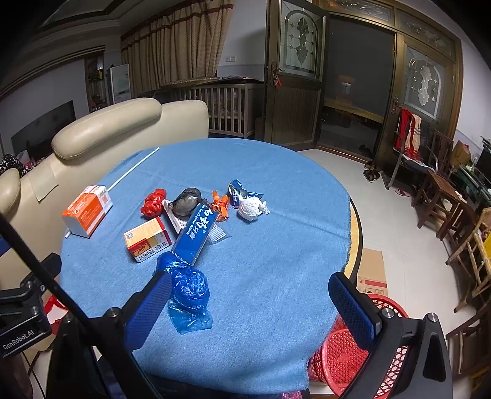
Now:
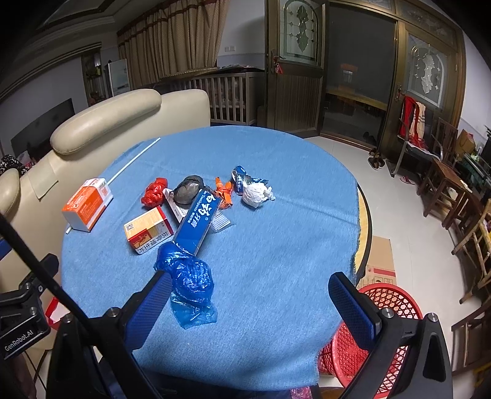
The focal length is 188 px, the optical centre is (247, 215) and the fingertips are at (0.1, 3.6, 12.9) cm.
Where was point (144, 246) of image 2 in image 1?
[143, 255]
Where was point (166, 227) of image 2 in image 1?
[165, 237]
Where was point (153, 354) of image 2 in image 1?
[150, 357]
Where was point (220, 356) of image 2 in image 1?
[215, 360]
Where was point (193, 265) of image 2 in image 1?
[190, 274]
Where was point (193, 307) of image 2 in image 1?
[189, 313]
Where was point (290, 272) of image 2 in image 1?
[282, 283]
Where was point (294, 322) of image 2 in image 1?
[285, 329]
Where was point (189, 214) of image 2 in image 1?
[188, 227]
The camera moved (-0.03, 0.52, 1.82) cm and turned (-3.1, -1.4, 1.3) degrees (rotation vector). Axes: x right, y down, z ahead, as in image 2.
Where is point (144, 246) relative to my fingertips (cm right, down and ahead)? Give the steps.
Same point in image 1: (143, 255)
Lens distortion: too large to triangulate
Depth ≈ 31.2 cm
Right of the camera ≈ -19.3 cm
Down from the camera ≈ 5.9 cm
From the fingertips = (right, down, depth) - fingertips = (-19.3, 5.9, 31.2) - (0.1, 3.6, 12.9) = (-19.4, 2.3, 18.3) cm
Between the fingers? no
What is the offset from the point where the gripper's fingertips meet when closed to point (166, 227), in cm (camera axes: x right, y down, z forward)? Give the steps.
Same point in image 1: (165, 237)
Lens distortion: small
With the camera's turn undone = (165, 237) rotated by (3.1, 1.4, -1.3) degrees = (171, 228)
Disparity in x = 171 - 166 = 5 px, too small to triangulate
Depth ≈ 32.7 cm
Right of the camera ≈ -15.1 cm
Down from the camera ≈ 2.2 cm
From the fingertips = (right, down, depth) - fingertips = (-15.1, 2.2, 32.7) - (0.1, 3.6, 12.9) = (-15.2, -1.4, 19.8) cm
Between the fingers? no
